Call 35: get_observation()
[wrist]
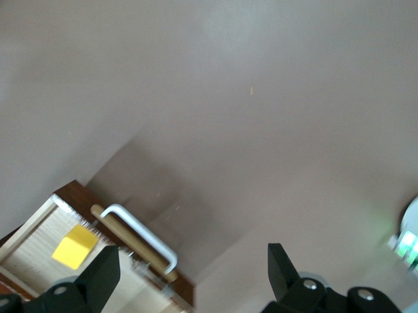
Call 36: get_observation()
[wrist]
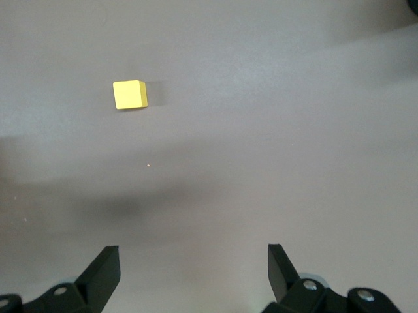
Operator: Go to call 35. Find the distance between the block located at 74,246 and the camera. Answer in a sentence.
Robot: Its depth is about 443 millimeters.
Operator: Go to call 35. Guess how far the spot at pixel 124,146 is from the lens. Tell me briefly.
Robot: Roughly 569 millimeters from the viewpoint.
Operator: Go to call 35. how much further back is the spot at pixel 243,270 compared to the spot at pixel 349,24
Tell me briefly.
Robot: Close to 137 millimeters.
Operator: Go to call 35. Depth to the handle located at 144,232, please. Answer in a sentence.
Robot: I'd estimate 467 millimeters.
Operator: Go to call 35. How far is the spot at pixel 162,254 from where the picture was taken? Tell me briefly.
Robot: Depth: 503 millimeters.
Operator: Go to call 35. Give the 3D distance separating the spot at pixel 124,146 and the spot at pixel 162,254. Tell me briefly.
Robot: Roughly 250 millimeters.
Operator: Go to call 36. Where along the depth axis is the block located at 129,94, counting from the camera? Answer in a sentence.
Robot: That's 472 millimeters.
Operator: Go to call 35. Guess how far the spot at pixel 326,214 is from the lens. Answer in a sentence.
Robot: That's 605 millimeters.
